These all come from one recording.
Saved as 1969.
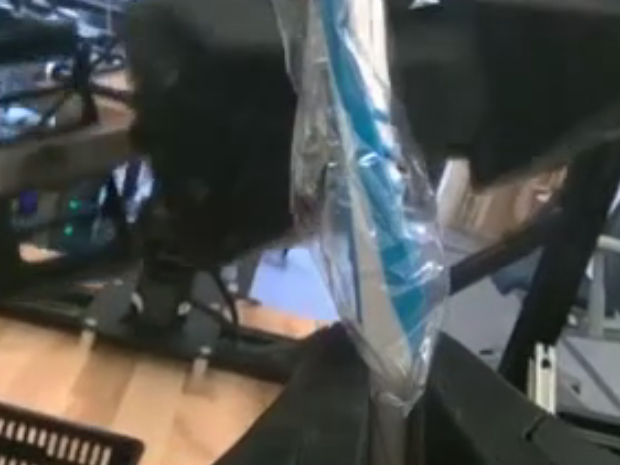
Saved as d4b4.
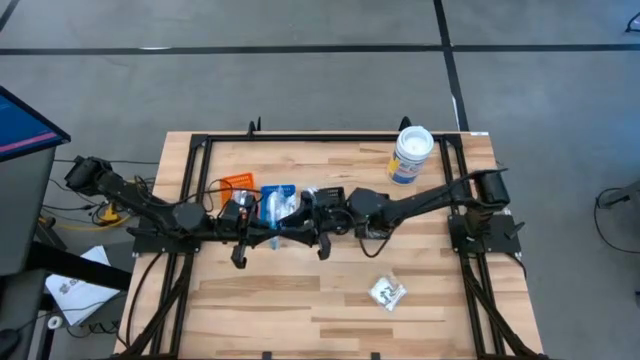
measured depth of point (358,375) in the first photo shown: 8 cm.
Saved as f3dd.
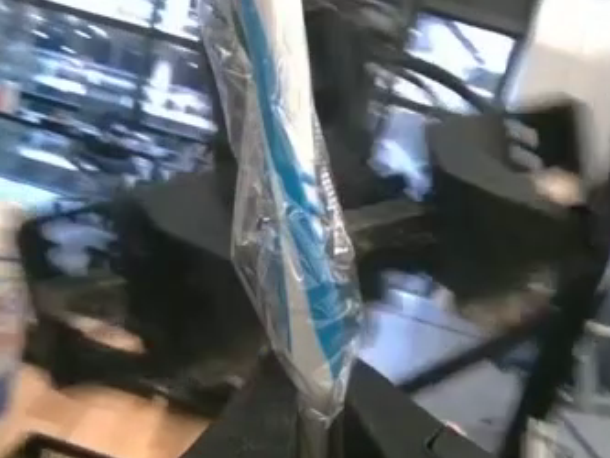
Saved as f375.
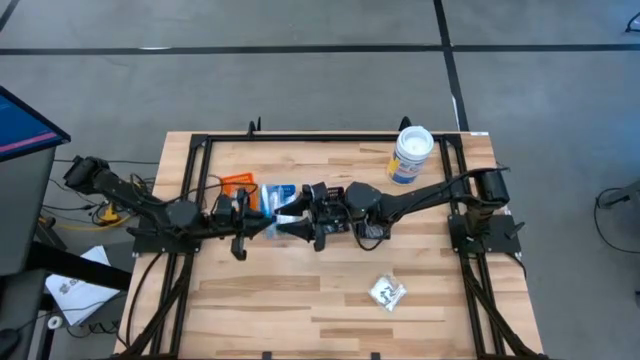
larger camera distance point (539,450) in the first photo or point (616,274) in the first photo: Point (616,274) in the first photo.
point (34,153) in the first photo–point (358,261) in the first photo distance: 11 cm.
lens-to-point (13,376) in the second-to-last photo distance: 53 cm.
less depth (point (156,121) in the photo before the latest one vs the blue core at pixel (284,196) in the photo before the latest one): The blue core at pixel (284,196) in the photo before the latest one.
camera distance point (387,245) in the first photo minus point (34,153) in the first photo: -8 cm.
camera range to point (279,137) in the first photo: 16 cm.
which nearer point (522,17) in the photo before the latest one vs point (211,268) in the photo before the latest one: Point (211,268) in the photo before the latest one.
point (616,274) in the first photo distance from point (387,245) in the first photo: 271 cm.
